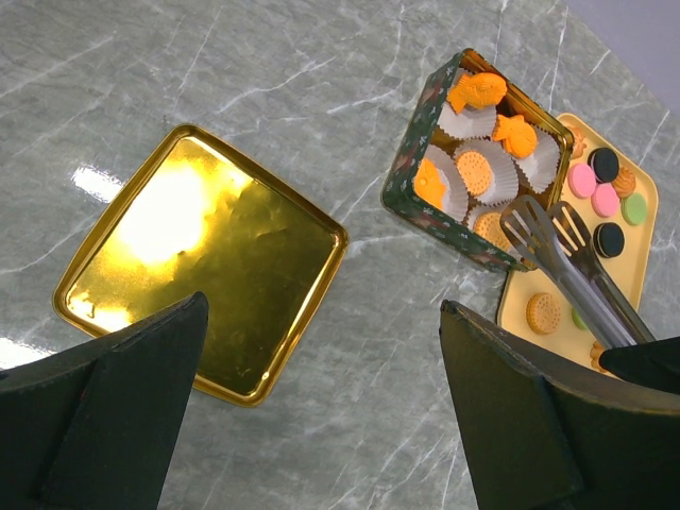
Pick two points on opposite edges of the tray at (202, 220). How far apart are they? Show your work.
Real span ≈ 18.3 cm
Edges: (106, 209), (307, 322)
Span in pixels = sqrt((307 - 106)^2 + (322 - 209)^2) = 231 px
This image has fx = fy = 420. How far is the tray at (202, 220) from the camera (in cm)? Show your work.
Distance = focal length * real span / span in pixels = 420 * 18.3 / 231 = 33.3 cm
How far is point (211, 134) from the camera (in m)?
0.336
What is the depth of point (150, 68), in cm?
33.2
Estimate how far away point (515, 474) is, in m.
0.085
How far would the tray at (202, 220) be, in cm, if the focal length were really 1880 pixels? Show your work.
Distance = focal length * real span / span in pixels = 1880 * 18.3 / 231 = 148.9 cm
